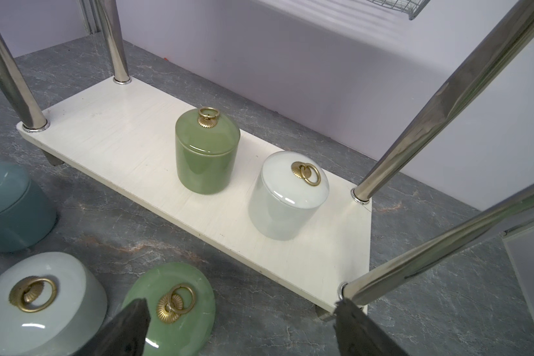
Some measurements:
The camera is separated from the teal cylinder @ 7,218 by 229 millimetres.
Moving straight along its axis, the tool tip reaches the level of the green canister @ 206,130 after 179 millimetres.
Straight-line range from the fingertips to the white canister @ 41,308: 177 millimetres.
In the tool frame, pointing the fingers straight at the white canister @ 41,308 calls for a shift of 156 millimetres left and 67 millimetres down.
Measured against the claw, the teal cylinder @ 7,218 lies left.
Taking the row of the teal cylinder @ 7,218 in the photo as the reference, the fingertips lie below it.
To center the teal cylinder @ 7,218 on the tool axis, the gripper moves 245 millimetres left and 40 millimetres down.
